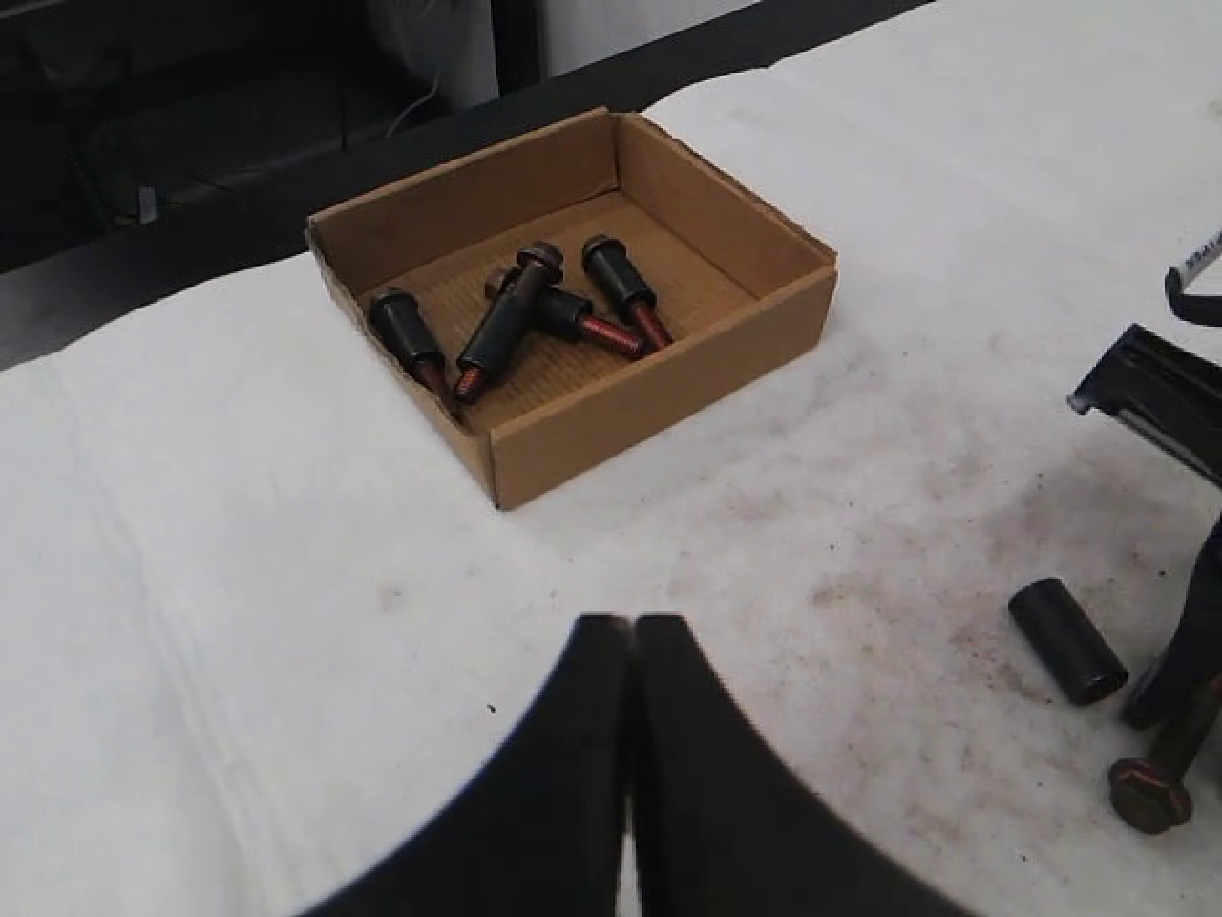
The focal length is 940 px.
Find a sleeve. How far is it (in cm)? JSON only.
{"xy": [1068, 640], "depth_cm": 27.3}
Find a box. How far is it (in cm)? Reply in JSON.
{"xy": [669, 384], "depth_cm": 33.5}
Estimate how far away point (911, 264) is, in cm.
41.8
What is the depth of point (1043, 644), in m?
0.278
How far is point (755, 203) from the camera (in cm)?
38.8
